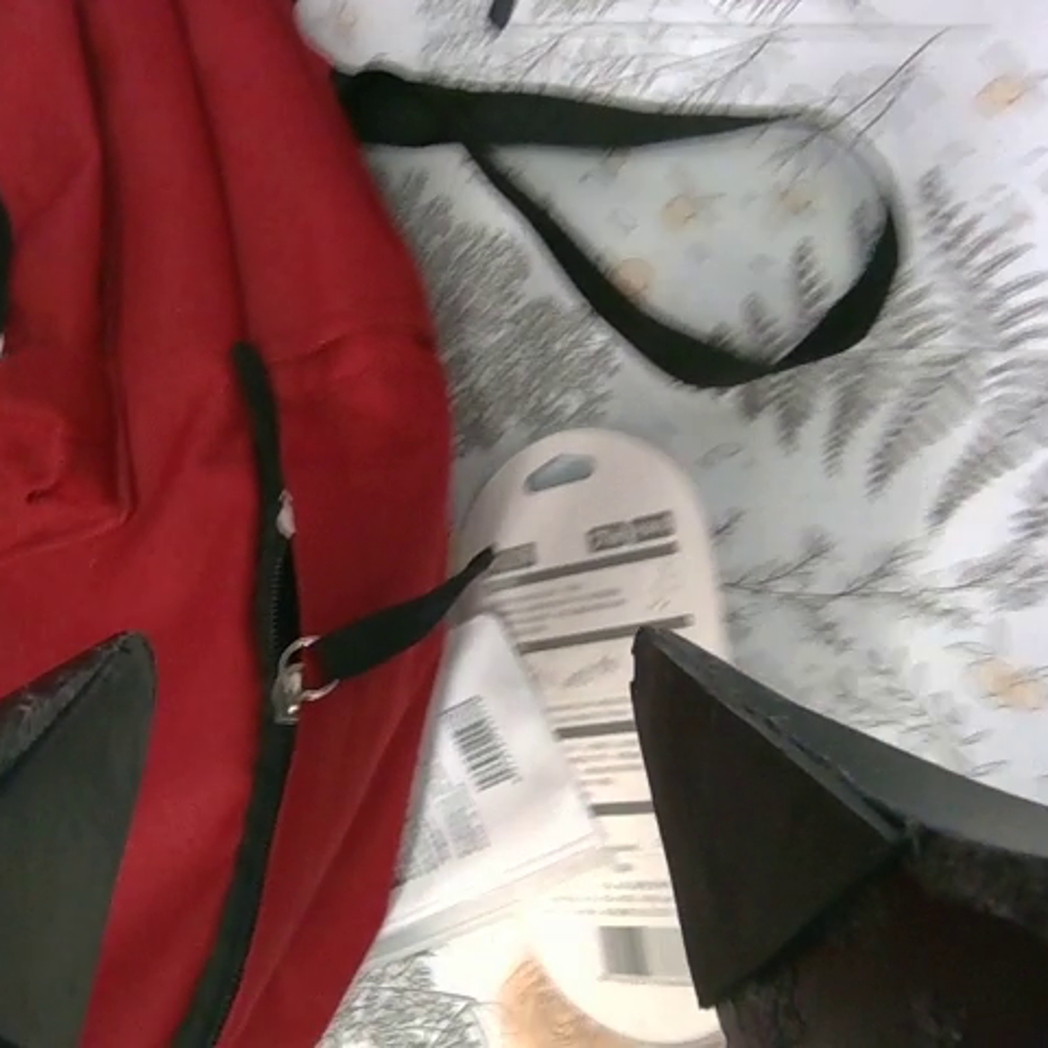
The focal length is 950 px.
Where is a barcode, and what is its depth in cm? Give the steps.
Pixel: (472, 730)
Edge pixels: (463, 702), (497, 785)
Apparent size = √((497 − 463)² + (785 − 702)²) = 90 px
Actual size ≈ 2.6 cm
Distance = focal length × actual size / apparent size = 950 × 2.6 / 90 = 27.4 cm
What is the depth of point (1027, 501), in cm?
24.9
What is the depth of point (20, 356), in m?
0.229
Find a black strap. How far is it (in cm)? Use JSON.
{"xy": [402, 110], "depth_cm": 31.2}
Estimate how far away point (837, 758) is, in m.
0.092
